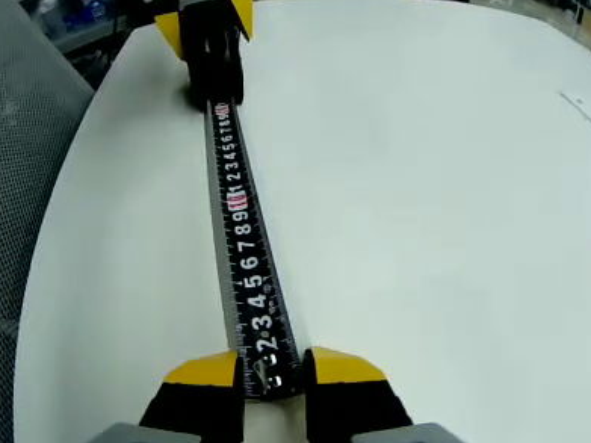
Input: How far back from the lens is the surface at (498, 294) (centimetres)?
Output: Somewhere near 14.4 centimetres.
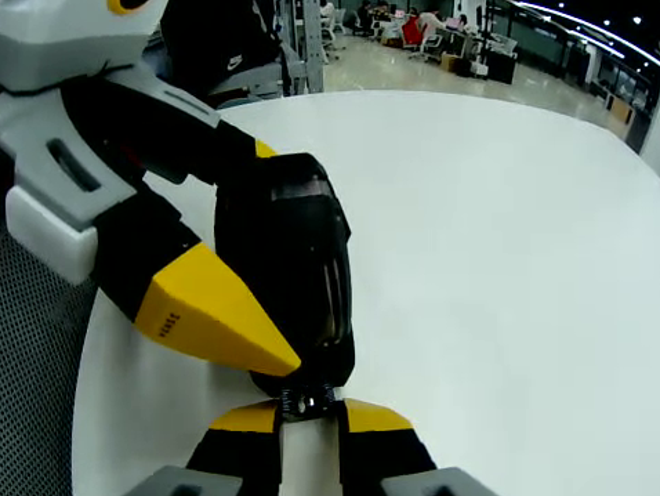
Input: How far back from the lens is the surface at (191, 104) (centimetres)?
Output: Somewhere near 12.4 centimetres.
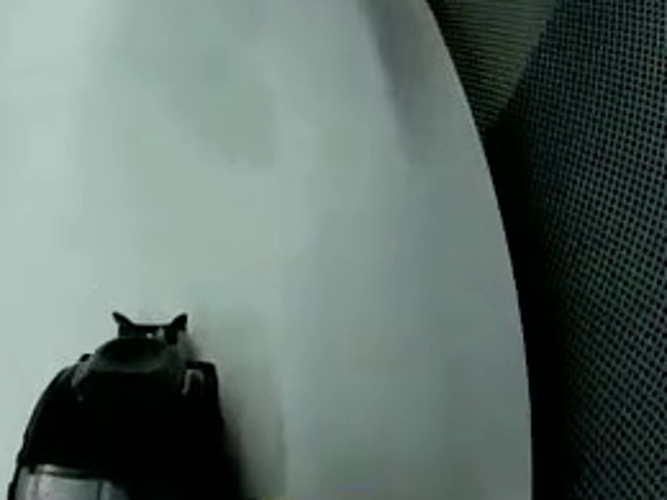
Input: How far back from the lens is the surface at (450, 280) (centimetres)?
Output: Somewhere near 22.1 centimetres.
